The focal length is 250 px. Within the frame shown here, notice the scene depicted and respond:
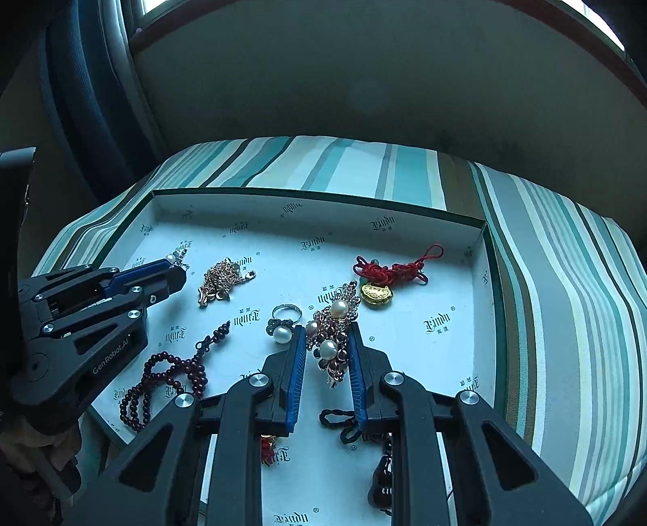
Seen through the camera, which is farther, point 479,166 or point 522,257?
point 479,166

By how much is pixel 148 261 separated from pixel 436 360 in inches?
10.32

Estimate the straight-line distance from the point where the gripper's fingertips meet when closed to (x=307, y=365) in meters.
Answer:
0.025

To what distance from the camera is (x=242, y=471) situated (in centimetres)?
3.9

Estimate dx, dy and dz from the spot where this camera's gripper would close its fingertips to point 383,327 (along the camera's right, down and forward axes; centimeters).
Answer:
(3.5, -0.1, 2.0)

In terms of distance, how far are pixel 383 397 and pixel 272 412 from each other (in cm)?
3.6

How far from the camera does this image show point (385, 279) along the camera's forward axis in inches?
6.25

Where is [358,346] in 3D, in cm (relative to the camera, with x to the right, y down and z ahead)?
(1.3, 3.1, 9.7)

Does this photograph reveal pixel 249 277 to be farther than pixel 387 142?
No

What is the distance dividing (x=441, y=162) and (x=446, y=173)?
2.9 cm

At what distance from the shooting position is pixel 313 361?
5.52 inches

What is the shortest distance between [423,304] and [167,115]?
0.892 meters

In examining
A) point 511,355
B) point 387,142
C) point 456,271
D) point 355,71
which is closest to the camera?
point 511,355

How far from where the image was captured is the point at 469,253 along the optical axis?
0.169m

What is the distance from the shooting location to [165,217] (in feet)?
0.780

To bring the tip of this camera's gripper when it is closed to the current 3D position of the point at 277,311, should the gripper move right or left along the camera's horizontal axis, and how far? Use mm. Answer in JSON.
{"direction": "left", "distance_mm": 34}

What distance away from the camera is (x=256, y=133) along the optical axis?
0.597 m

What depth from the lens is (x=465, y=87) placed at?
0.355m

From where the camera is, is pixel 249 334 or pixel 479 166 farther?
pixel 479 166

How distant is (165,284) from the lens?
13.7 centimetres

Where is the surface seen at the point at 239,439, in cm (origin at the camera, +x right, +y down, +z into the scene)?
(-2.2, 4.3, 4.9)

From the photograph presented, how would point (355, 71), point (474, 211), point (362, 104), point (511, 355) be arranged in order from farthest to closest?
point (362, 104) → point (355, 71) → point (474, 211) → point (511, 355)

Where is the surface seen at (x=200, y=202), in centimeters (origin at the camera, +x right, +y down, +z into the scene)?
(-12.4, -6.7, 21.5)

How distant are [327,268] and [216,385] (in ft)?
0.366

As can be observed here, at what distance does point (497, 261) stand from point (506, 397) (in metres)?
0.083

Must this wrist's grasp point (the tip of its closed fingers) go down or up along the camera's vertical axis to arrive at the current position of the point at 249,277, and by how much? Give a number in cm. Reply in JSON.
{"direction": "up", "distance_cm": 3.1}

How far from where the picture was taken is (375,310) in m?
0.156
